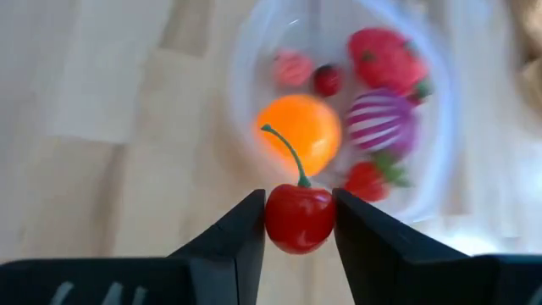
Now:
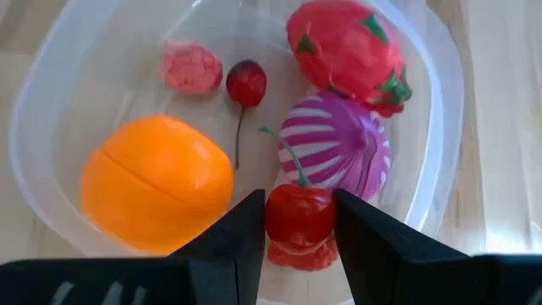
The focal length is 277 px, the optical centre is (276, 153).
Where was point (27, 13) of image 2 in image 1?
[186, 26]
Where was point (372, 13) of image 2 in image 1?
[409, 40]
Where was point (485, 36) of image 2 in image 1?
[463, 57]
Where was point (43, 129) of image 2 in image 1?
[199, 103]
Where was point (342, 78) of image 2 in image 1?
[390, 79]
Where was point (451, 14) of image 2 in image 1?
[441, 41]
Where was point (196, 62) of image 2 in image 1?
[301, 64]
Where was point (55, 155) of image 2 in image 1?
[207, 121]
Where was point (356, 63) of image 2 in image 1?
[399, 70]
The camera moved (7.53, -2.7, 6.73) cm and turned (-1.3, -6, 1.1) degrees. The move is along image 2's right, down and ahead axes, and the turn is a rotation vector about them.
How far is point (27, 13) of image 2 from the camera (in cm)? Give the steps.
Match in image 1: (186, 26)
Lens distortion: small
Corrected for the turn = (186, 26) rotated by (1.3, 6, -1.1) degrees = (214, 24)
Parallax in x = 214 - 27 = 187 px
Pixels from centre = 214 - 276 = -62 px
Depth = (focal length × move right - pixels from centre × move ahead) / parallax = (277 × 7.53 - (-62) × 6.73) / 187 = (2085.81 - (-417.26)) / 187 = 2503.07 / 187 = 13.4 cm
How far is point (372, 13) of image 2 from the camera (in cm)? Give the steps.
Match in image 1: (409, 40)
Lens distortion: small
Corrected for the turn = (409, 40) rotated by (1.3, 6, -1.1) degrees = (446, 23)
Parallax in x = 446 - 372 = 74 px
Pixels from centre = 446 - 276 = 170 px
Depth = (focal length × move right - pixels from centre × move ahead) / parallax = (277 × 7.53 - 170 × 6.73) / 74 = (2085.81 - 1144.1) / 74 = 941.71 / 74 = 12.7 cm
